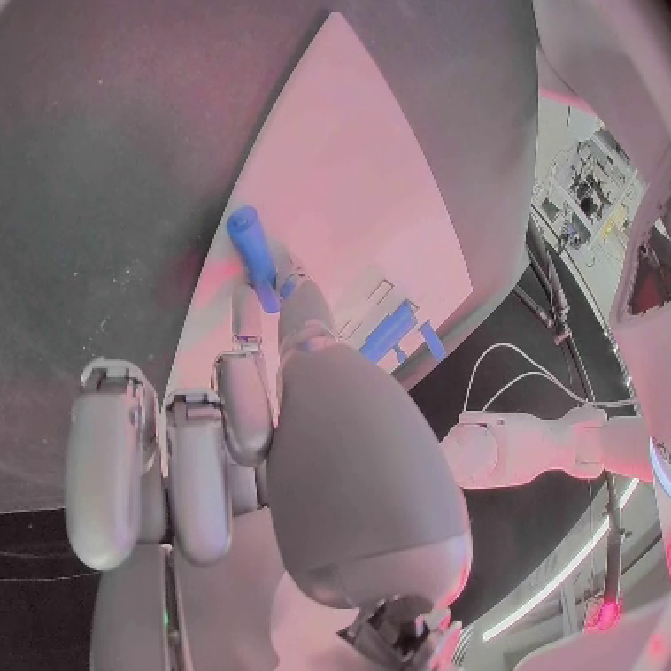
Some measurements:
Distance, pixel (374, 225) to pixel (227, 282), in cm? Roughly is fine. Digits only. 9
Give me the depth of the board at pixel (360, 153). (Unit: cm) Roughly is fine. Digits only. 11
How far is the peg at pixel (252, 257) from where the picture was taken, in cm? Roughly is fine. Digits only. 10
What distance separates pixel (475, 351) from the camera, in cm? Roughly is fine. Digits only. 72
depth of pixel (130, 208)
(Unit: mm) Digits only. 65
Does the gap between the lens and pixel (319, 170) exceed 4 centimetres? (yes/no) Yes.
